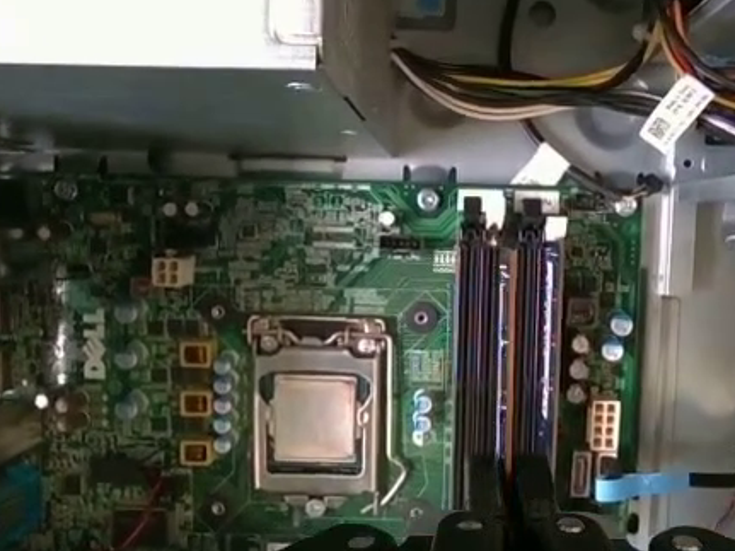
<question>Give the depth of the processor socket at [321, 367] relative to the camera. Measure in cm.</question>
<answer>24.7</answer>
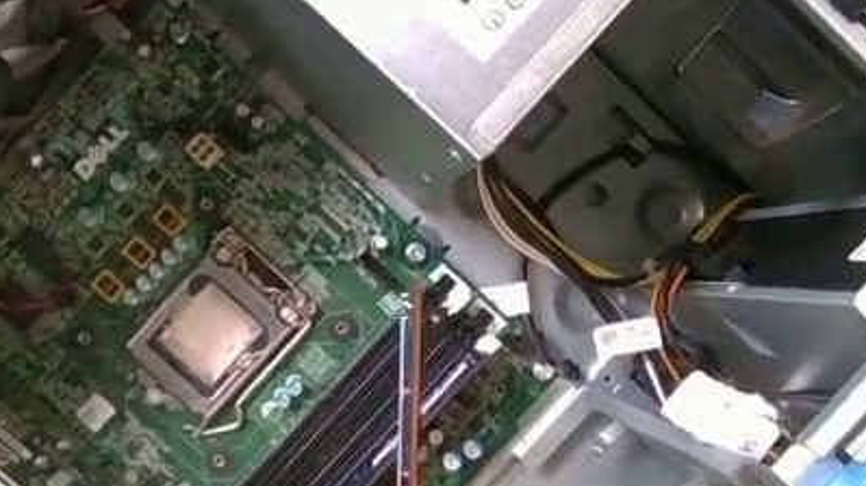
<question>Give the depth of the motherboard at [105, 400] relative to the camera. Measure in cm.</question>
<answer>35.6</answer>
